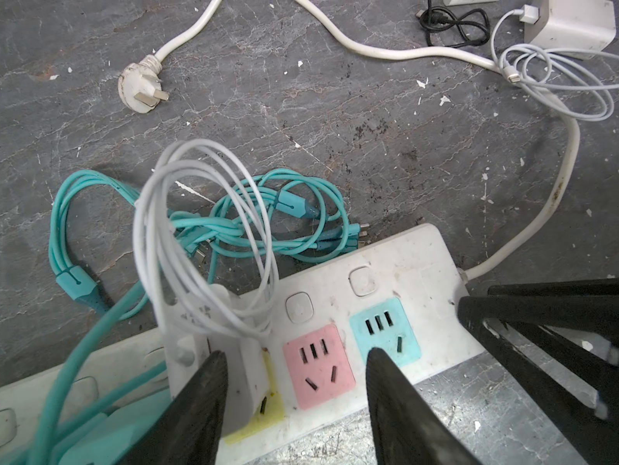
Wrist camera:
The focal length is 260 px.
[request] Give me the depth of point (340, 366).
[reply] 152mm
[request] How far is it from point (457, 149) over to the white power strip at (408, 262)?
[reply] 118mm
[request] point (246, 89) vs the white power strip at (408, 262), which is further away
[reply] Point (246, 89)
